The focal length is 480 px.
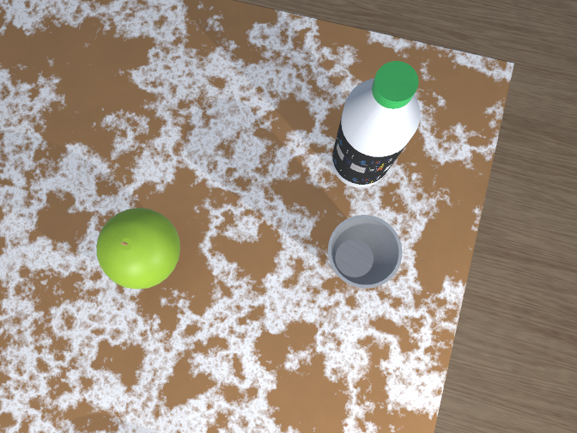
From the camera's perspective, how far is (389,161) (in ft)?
1.42

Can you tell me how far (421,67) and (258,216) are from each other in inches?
9.72

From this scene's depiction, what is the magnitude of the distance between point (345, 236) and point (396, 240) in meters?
0.07

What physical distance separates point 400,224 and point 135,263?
10.80 inches

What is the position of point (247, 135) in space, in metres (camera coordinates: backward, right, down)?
(-0.535, -0.046, -0.091)

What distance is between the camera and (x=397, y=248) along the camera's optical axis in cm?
43.0

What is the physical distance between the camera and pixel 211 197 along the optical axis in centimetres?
52.4

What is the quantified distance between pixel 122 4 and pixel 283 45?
201 mm

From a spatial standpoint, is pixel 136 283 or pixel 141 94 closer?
pixel 136 283

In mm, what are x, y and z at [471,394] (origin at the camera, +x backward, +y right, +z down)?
(-1355, 509, 495)

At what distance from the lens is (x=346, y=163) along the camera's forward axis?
46.1 centimetres

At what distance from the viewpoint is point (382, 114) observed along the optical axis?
1.177ft

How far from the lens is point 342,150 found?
0.45m

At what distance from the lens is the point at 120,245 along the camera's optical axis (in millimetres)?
441

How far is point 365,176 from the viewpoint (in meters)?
0.47
